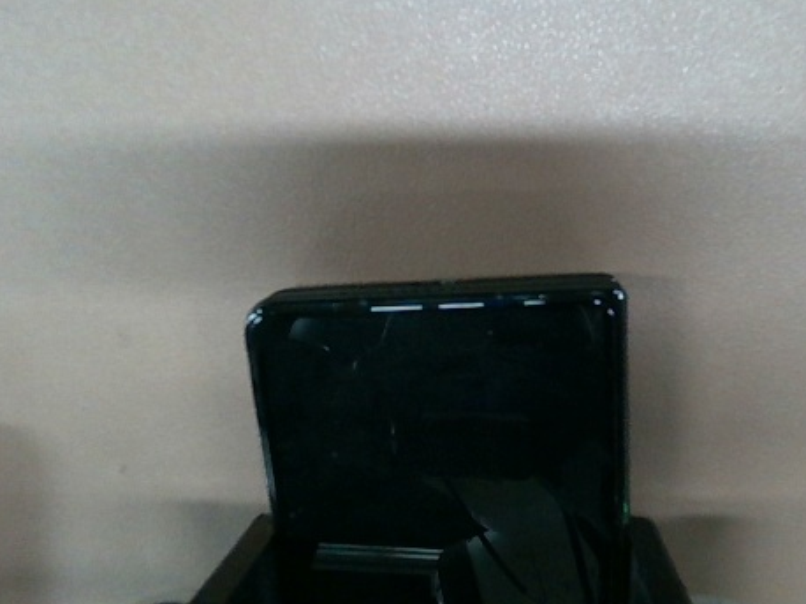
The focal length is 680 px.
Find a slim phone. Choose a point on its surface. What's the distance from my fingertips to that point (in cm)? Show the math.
Where the fingertips would meet: pixel (455, 544), depth ≈ 16.4 cm
Slim phone: pixel (444, 418), depth ≈ 12.8 cm
Forward = object depth − fingertip depth = 12.8 − 16.4 = -3.6 cm
Right of the fingertips ≈ 0.0 cm
Down from the fingertips ≈ -3.7 cm
Distance = √(forward² + right² + down²) = √((-3.6)² + 0.0² + (-3.7)²) = 5.2 cm
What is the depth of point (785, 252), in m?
0.127
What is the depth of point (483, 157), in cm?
12.6
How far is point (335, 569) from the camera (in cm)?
13.6
